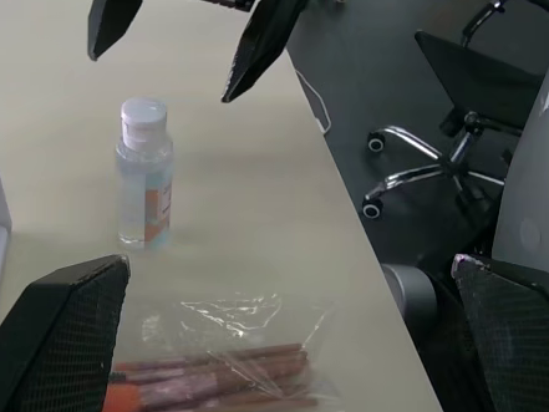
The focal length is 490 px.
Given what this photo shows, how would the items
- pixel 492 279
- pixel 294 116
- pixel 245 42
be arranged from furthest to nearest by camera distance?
pixel 294 116 > pixel 245 42 > pixel 492 279

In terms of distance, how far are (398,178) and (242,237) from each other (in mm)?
1245

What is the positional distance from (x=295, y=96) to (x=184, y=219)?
0.185 m

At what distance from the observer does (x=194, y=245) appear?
0.315 metres

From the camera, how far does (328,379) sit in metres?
0.265

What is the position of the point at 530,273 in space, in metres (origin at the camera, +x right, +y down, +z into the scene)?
(0.043, 0.011, 0.085)

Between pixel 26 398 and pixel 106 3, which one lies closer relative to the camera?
pixel 26 398

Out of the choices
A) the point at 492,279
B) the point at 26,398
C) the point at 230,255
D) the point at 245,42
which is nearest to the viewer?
the point at 26,398

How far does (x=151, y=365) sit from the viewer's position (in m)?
0.253

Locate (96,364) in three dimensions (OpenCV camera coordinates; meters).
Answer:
(-0.030, 0.027, 0.080)

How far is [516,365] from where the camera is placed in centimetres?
8.0

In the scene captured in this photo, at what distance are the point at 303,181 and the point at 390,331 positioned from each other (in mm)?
134

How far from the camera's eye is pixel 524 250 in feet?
0.872

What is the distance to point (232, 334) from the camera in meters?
0.274

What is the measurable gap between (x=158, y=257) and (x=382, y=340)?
0.144 meters

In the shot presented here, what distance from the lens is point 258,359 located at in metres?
0.264

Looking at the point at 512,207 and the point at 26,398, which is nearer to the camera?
the point at 26,398

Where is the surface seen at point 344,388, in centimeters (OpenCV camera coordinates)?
(3.8, 9.8, 26.3)

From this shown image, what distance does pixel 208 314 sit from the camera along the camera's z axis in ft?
0.921

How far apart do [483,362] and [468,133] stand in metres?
1.427

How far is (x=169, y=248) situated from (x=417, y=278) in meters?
0.245

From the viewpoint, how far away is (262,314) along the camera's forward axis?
0.941ft
